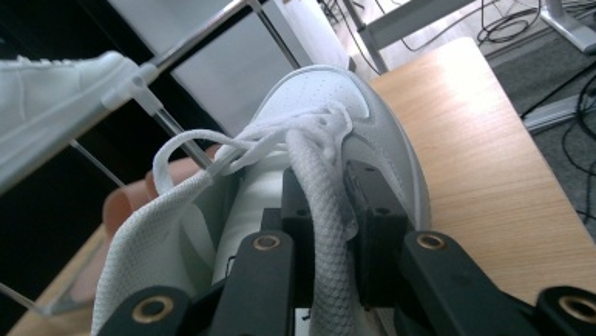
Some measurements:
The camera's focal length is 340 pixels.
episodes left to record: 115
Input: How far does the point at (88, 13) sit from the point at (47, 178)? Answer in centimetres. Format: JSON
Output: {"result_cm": 74.2}
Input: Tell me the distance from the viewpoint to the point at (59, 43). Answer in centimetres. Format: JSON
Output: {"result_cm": 142.0}
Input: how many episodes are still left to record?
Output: there are 115 episodes left to record.
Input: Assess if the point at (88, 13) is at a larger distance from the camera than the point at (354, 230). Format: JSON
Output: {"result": true}
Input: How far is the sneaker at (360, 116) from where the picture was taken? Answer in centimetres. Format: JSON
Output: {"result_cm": 16.1}
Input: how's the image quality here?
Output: a bit soft and grainy
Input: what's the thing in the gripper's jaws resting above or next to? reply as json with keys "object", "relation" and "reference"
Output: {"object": "shoe", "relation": "on", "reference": "wooden surface"}
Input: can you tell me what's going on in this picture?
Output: a black robot gripper is holding the side of a white lace-up sneaker on a light wood surface, with a metal rack and another white shoe to the left.
